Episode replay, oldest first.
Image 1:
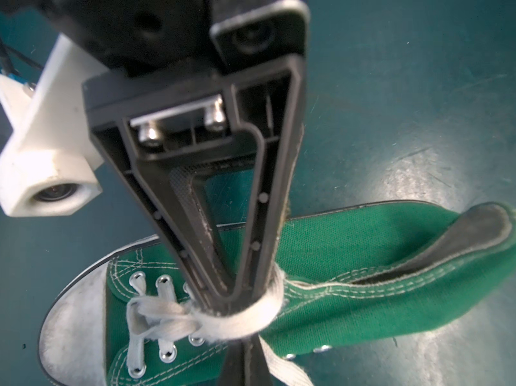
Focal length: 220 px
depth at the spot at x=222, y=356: 4.1 inches
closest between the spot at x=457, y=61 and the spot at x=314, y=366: The spot at x=314, y=366
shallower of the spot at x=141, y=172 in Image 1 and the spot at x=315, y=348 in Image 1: The spot at x=141, y=172 in Image 1
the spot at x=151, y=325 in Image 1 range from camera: 4.2 inches
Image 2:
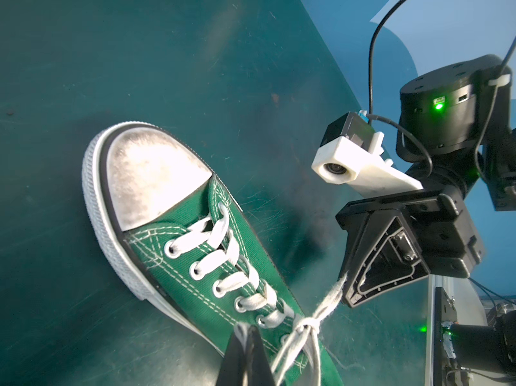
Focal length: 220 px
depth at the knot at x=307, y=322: 4.9 inches
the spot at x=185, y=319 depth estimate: 4.6 inches
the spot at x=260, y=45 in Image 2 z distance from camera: 12.1 inches
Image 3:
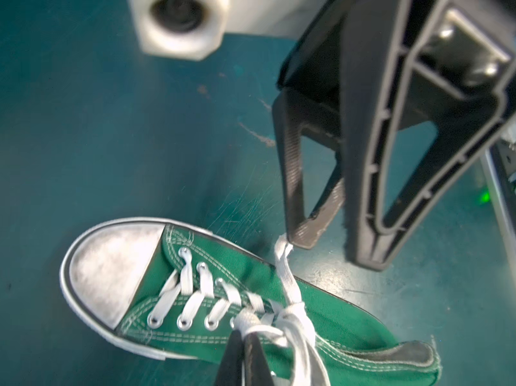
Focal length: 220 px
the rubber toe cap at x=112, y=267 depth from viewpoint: 5.3 inches
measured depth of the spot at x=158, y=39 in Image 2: 7.8 inches
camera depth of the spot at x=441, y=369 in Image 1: 5.0 inches
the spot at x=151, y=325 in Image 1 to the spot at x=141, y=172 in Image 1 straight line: 3.4 inches
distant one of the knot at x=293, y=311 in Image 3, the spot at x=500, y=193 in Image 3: The spot at x=500, y=193 in Image 3
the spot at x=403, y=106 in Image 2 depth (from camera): 9.4 inches
